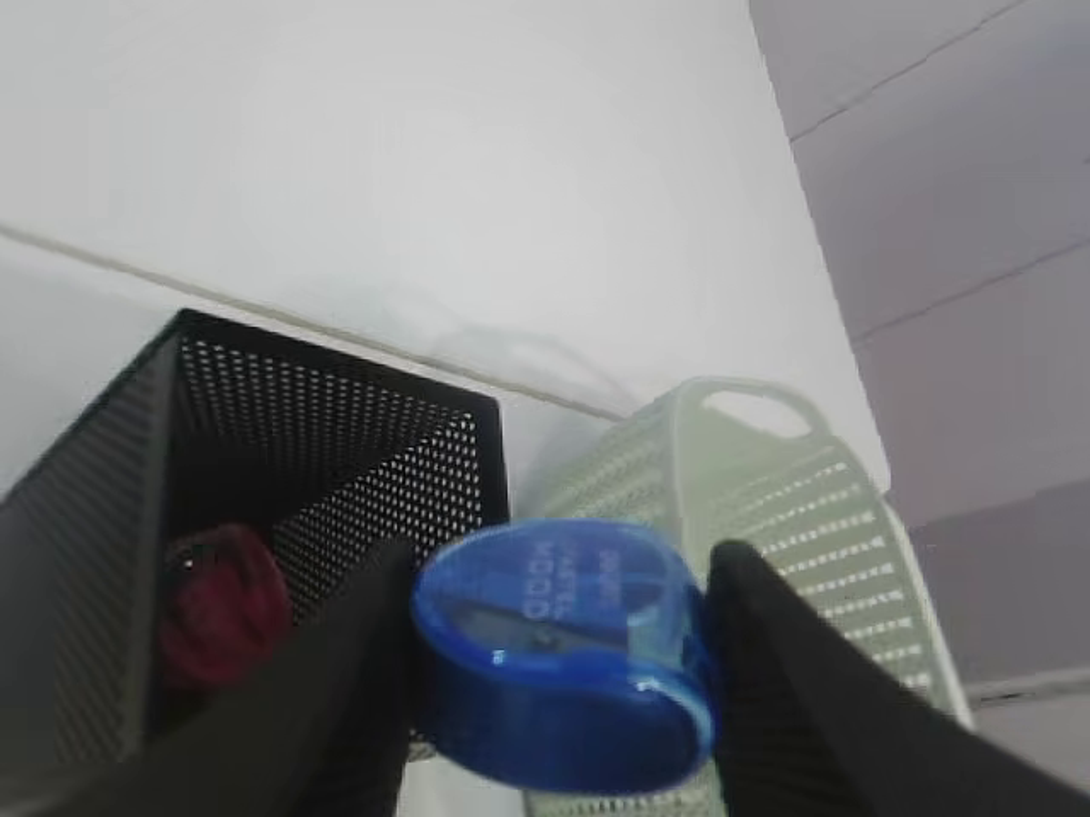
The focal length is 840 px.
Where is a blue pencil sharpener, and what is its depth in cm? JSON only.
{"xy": [562, 651], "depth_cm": 9.1}
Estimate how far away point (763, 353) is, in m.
0.554
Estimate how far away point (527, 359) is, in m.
0.376
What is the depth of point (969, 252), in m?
1.375
